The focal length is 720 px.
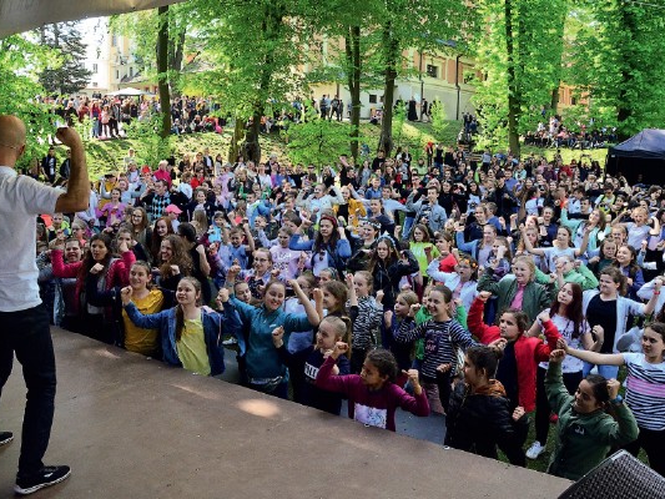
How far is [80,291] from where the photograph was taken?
6483mm

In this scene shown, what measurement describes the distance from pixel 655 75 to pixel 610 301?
88.5 ft

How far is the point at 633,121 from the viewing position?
30098mm

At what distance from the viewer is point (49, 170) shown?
2008cm

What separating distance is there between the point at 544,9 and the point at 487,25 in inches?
121

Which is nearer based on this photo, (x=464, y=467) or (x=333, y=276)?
(x=464, y=467)

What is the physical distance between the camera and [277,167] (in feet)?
63.4

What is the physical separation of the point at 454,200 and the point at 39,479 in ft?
39.7

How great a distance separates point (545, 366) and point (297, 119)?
22688 millimetres

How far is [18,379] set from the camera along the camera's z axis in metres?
4.79

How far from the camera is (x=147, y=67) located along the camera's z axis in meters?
24.3

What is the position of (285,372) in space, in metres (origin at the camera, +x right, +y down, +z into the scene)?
(-0.38, 0.97, 5.70)

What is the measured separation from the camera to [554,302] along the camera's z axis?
631cm

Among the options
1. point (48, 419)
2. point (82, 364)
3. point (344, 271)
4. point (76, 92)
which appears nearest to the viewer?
point (48, 419)

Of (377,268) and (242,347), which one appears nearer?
(242,347)

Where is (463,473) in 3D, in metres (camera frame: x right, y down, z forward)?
(0.66, 1.13, 3.65)

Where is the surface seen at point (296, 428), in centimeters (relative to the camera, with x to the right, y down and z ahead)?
(-21, 102, 411)

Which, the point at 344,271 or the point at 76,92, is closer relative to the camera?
the point at 344,271

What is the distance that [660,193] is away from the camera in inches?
607

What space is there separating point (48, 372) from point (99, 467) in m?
0.62

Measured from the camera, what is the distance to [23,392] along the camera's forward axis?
456cm

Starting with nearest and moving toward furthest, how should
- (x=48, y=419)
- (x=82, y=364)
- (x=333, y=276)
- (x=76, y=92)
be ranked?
1. (x=48, y=419)
2. (x=82, y=364)
3. (x=333, y=276)
4. (x=76, y=92)

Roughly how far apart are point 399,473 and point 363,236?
572 cm
